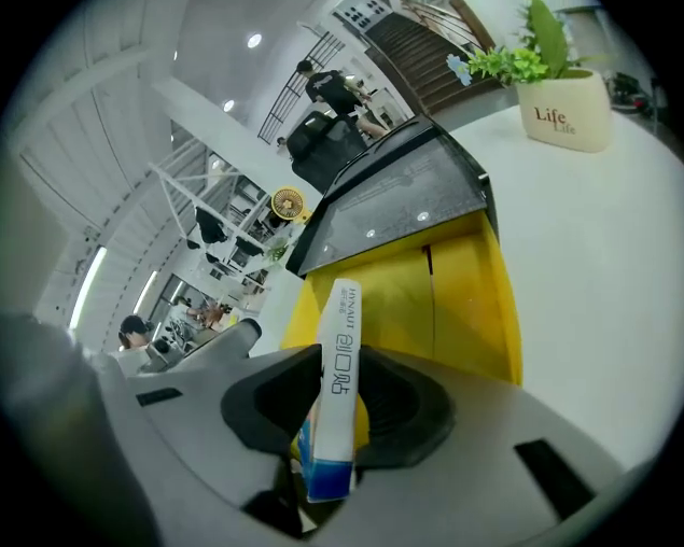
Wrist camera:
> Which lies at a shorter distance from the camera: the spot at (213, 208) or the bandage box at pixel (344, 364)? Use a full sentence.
Of the spot at (213, 208) and the bandage box at pixel (344, 364), the lower depth value goes to the bandage box at pixel (344, 364).
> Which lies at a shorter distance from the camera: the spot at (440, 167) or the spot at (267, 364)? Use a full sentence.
Of the spot at (440, 167) and the spot at (267, 364), the lower depth value goes to the spot at (267, 364).
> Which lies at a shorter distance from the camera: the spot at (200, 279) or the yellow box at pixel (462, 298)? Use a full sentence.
Of the spot at (200, 279) and the yellow box at pixel (462, 298), the lower depth value goes to the yellow box at pixel (462, 298).
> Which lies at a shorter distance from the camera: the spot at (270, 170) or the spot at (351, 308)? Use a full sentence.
Of the spot at (270, 170) and the spot at (351, 308), the lower depth value goes to the spot at (351, 308).
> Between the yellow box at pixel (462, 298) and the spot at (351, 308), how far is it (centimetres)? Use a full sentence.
From the spot at (351, 308) to the yellow box at pixel (462, 298) it is 8.4 centimeters.
